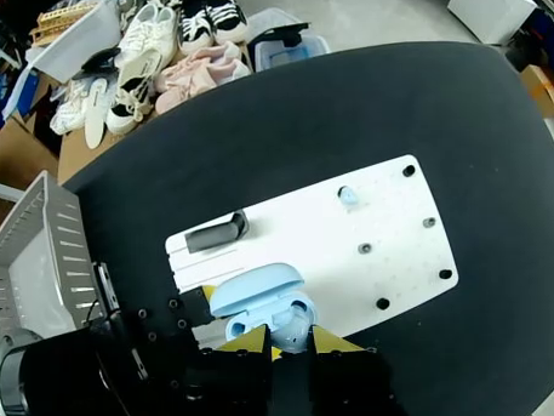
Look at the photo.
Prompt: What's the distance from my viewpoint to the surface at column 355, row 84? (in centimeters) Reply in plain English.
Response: From where the picture was taken, the surface at column 355, row 84 is about 29.5 cm away.

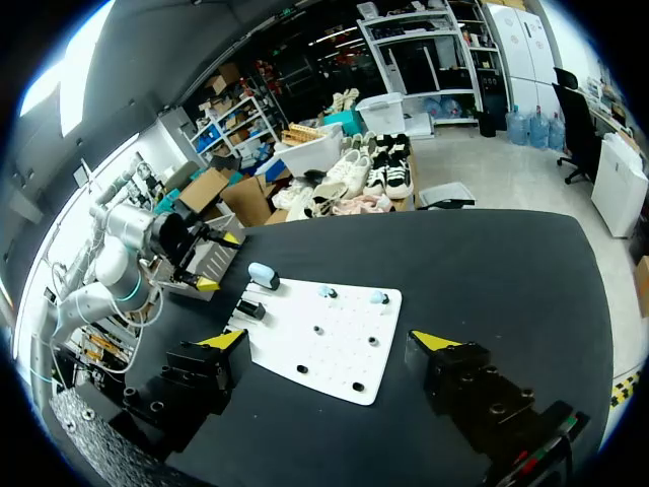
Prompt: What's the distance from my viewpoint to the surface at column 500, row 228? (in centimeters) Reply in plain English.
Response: From where the picture was taken, the surface at column 500, row 228 is about 27.3 cm away.

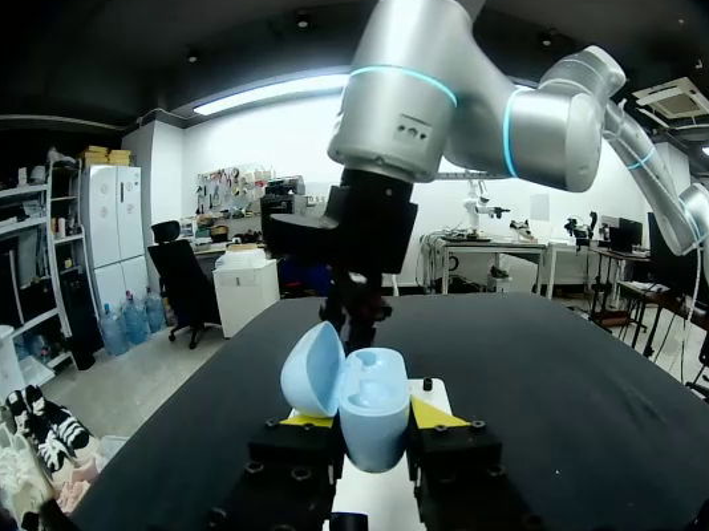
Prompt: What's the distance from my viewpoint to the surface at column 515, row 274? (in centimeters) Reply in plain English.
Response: From where the picture was taken, the surface at column 515, row 274 is about 269.9 cm away.

